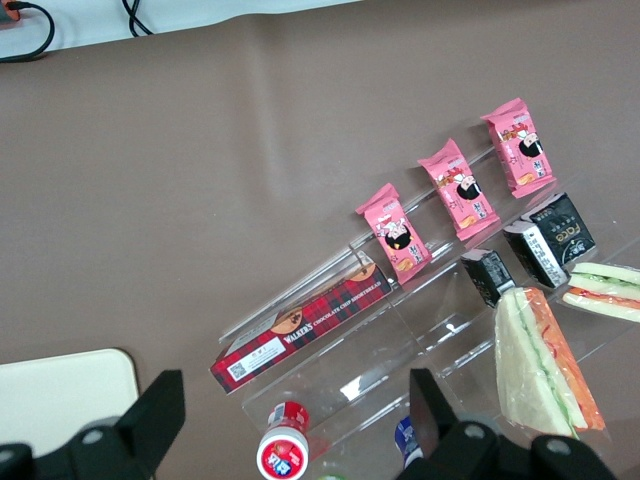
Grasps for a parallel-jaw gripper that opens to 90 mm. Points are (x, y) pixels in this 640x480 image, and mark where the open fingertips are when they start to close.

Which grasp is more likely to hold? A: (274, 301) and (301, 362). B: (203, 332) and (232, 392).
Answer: A

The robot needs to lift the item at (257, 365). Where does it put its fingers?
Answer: [[288, 302], [315, 344]]

